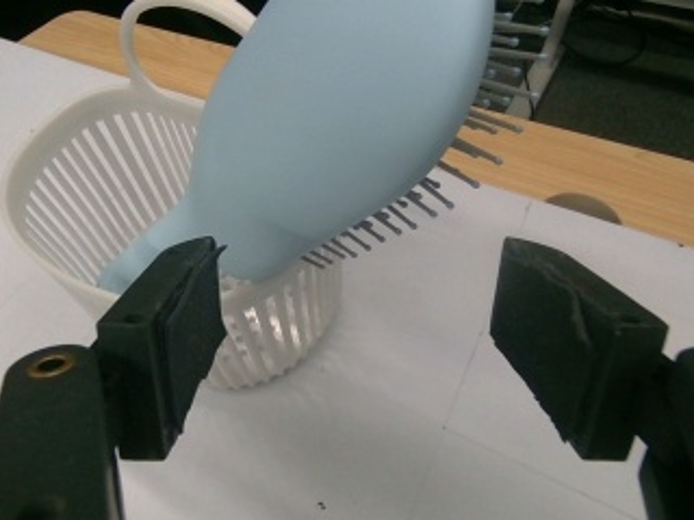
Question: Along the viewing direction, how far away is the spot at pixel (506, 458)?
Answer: 203 millimeters.

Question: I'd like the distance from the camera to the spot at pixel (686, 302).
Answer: 245 millimeters.

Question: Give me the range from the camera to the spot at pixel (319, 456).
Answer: 204 millimeters.

